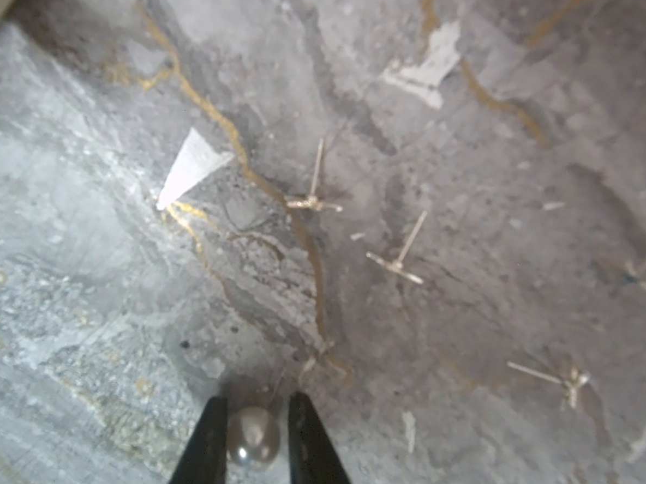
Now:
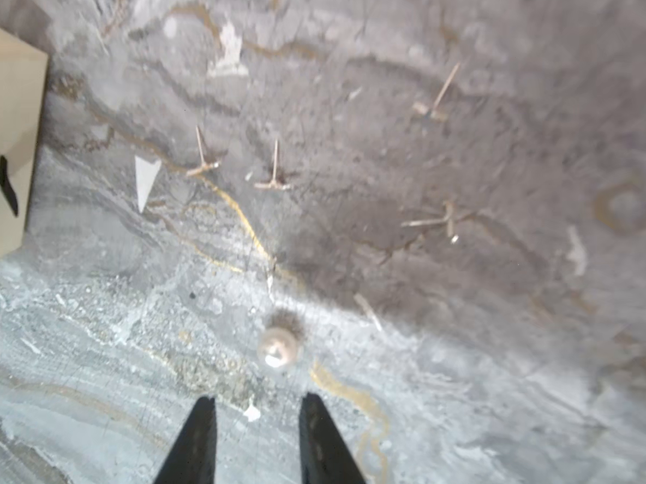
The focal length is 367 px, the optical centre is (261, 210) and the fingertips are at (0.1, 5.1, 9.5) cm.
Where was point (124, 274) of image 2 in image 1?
[81, 281]
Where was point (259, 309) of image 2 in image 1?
[275, 390]
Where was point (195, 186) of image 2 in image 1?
[270, 214]
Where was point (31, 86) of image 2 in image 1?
out of view
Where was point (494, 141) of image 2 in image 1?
out of view
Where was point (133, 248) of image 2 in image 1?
[118, 252]
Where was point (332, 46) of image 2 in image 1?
[565, 137]
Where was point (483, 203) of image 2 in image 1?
[596, 373]
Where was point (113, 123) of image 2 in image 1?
[178, 58]
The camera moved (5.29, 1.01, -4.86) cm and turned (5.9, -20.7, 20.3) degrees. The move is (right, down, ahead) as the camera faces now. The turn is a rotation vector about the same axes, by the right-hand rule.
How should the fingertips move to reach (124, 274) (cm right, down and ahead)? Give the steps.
Same point in image 1: (81, 281)
Lens distortion: small
With the camera's turn undone = (81, 281) rotated by (-5.9, 20.7, -20.3) degrees = (260, 345)
Disparity in x = 260 - 124 = 136 px
Pixels from centre = 260 - 261 = -1 px
Depth = (focal length · move right - pixels from centre · move ahead) / disparity = (367 · 5.29 - (-1) · (-4.86)) / 136 = (1941.43 - 4.86) / 136 = 1936.57 / 136 = 14.2 cm
Right of the camera = (x - centre x) · depth / focal length = (124 - 261) · 14.2 / 367 = -5.3 cm
Down from the camera = (y - centre y) · depth / focal length = (274 - 210) · 14.2 / 367 = 2.5 cm
Offset = (right, down, depth) - fingertips = (-5.3, 2.5, 14.2) - (0.1, 5.1, 9.5) = (-5.4, -2.6, 4.7) cm
If I closed now, would that point be between the fingertips? no
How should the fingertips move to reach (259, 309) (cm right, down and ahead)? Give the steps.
Same point in image 1: (275, 390)
Lens distortion: small
With the camera's turn undone = (275, 390) rotated by (-5.9, 20.7, -20.3) degrees = (503, 420)
Disparity in x = 503 - 259 = 244 px
Pixels from centre = 503 - 261 = 242 px
Depth = (focal length · move right - pixels from centre · move ahead) / disparity = (367 · 5.29 - 242 · (-4.86)) / 244 = (1941.43 - (-1176.12)) / 244 = 3117.55 / 244 = 12.8 cm
Right of the camera ≈ -0.1 cm
Down from the camera ≈ 3.3 cm
Offset = (right, down, depth) - fingertips = (-0.1, 3.3, 12.8) - (0.1, 5.1, 9.5) = (-0.2, -1.8, 3.3) cm
If I closed now, would that point be between the fingertips? no
